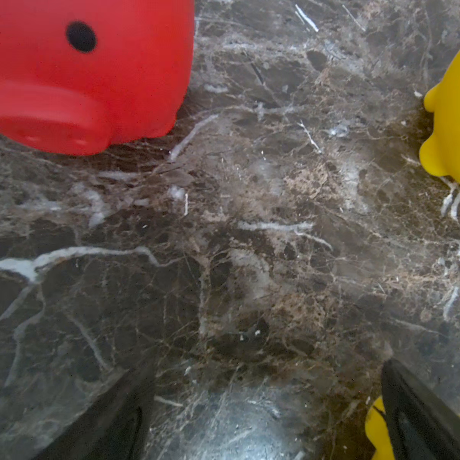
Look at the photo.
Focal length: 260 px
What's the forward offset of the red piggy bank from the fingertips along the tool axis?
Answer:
3.2 centimeters.
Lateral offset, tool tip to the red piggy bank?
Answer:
Left 6.2 centimeters.
